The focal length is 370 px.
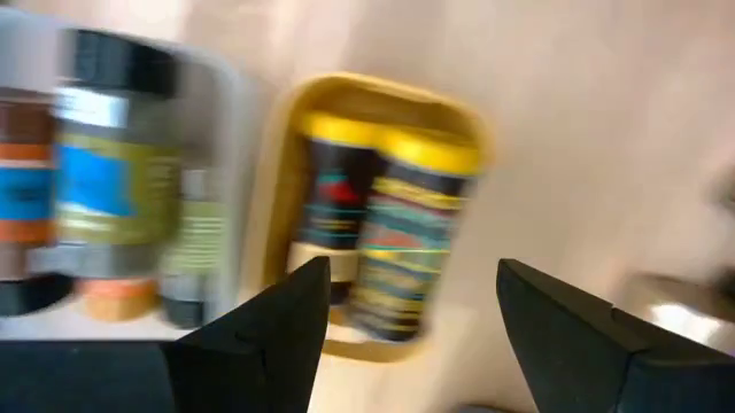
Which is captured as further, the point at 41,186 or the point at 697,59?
the point at 697,59

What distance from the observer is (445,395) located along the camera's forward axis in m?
0.301

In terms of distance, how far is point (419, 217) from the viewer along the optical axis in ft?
0.560

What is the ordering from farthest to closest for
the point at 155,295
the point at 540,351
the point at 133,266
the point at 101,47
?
the point at 155,295
the point at 133,266
the point at 101,47
the point at 540,351

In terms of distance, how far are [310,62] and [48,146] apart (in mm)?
134

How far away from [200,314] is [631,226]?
0.286 meters

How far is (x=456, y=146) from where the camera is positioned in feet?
0.534

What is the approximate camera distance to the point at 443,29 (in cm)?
21.3

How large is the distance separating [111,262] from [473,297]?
0.730 feet

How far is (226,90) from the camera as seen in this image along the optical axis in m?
0.224

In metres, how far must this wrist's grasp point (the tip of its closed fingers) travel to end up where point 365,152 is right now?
0.088

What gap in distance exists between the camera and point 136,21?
212 millimetres

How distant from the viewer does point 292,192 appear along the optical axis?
19.8 centimetres

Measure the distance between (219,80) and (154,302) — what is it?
0.135m

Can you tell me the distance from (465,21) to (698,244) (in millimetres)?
223

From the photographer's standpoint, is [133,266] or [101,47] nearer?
[101,47]

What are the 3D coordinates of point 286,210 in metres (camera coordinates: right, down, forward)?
(-0.045, 0.000, 0.200)

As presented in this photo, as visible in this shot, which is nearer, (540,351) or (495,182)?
(540,351)

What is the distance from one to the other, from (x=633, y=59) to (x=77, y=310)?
1.351ft

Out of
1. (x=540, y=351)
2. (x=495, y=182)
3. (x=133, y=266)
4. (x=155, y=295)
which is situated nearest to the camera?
(x=540, y=351)

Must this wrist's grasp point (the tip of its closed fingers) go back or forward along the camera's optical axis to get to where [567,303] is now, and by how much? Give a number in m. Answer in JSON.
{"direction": "back", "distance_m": 0.035}

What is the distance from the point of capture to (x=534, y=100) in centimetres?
22.5

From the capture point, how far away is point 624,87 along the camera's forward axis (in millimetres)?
222

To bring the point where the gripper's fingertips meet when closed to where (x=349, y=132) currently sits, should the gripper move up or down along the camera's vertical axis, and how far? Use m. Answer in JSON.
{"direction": "up", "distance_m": 0.057}

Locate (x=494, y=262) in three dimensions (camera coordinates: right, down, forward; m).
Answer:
(0.087, 0.036, 0.261)

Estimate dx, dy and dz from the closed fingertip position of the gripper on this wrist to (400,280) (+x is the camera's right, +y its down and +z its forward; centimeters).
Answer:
(0.4, 1.6, 7.4)

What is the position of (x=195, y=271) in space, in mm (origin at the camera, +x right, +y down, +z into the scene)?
(-102, 36, 216)
